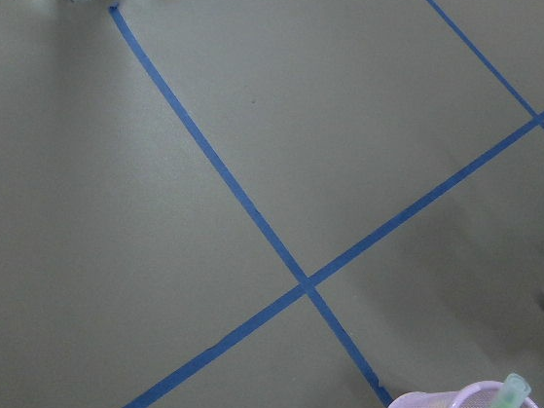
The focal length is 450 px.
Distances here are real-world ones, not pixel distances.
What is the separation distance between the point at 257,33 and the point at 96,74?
0.604 feet

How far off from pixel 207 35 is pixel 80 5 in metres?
0.134

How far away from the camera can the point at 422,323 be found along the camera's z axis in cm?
42.1

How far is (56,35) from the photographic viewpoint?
448 millimetres

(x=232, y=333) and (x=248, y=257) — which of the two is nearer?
(x=232, y=333)

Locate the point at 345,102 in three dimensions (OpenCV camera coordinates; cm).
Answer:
(8.3, -11.4, 50.6)

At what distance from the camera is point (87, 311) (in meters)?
0.356

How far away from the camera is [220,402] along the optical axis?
0.354 m

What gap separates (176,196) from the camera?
1.353 feet

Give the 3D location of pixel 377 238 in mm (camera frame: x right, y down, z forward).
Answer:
(104, 34, 446)

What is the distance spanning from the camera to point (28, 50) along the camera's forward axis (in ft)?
1.423

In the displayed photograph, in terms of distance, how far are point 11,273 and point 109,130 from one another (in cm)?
14.9

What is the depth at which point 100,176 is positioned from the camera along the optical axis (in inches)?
15.82

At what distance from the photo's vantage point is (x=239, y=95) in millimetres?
473

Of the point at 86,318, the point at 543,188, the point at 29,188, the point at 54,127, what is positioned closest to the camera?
the point at 86,318

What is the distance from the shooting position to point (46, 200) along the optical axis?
1.254 ft

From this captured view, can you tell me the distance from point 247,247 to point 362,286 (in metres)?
0.113

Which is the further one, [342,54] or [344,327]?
[342,54]

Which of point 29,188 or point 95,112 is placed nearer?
point 29,188

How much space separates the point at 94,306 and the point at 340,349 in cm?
20.7

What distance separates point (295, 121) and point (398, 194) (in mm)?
133

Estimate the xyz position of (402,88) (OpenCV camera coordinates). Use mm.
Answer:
(155, -138, 536)

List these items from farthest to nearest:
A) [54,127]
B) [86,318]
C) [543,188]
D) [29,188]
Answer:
[543,188], [54,127], [29,188], [86,318]
